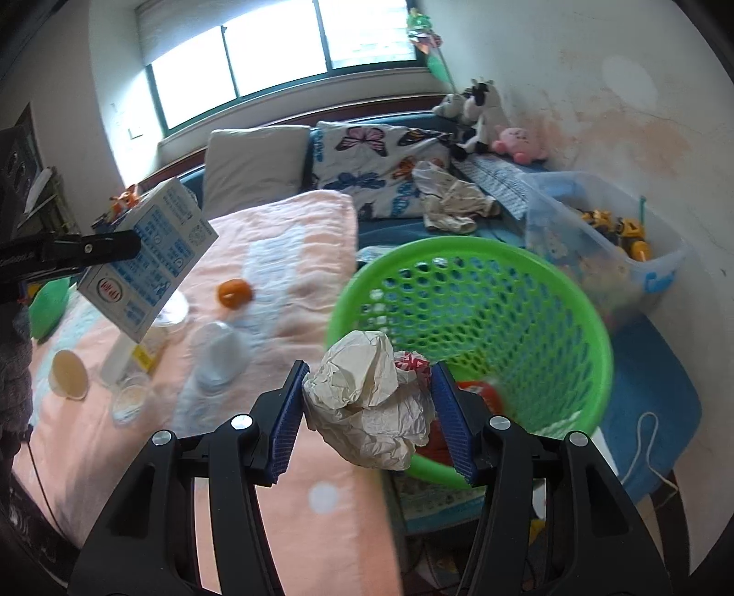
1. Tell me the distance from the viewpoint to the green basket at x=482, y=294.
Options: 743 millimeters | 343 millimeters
343 millimeters
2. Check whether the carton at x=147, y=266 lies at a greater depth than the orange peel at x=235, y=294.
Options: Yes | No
No
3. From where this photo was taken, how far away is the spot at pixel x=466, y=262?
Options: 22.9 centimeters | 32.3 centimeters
32.3 centimeters
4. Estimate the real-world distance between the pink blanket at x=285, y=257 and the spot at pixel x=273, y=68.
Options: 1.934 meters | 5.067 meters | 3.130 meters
1.934 meters
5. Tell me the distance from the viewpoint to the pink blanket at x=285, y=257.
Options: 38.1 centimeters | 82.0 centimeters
38.1 centimeters
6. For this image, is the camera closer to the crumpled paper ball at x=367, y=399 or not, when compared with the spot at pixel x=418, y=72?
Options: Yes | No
Yes
